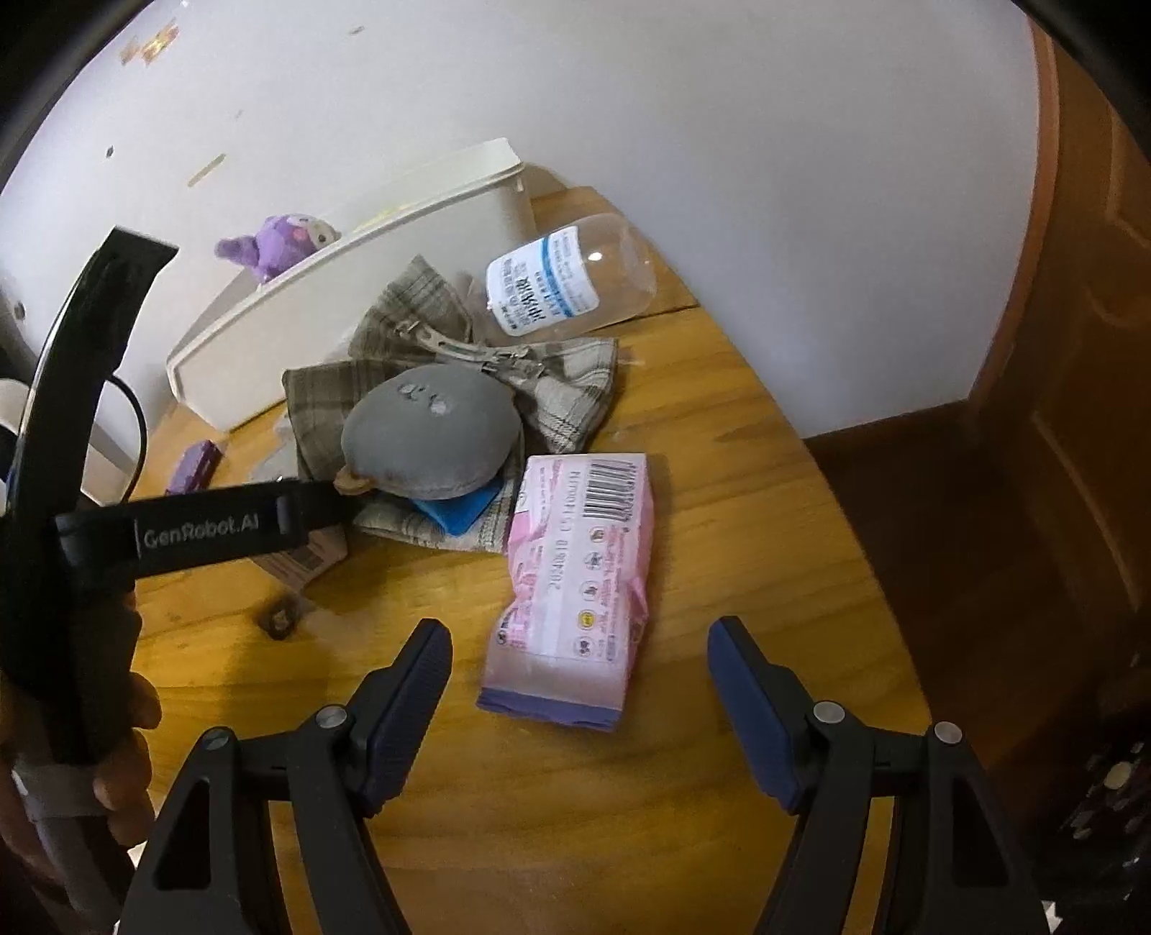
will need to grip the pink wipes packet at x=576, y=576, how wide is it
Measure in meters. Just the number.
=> 0.043
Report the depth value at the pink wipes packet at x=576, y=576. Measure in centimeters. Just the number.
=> 12.6
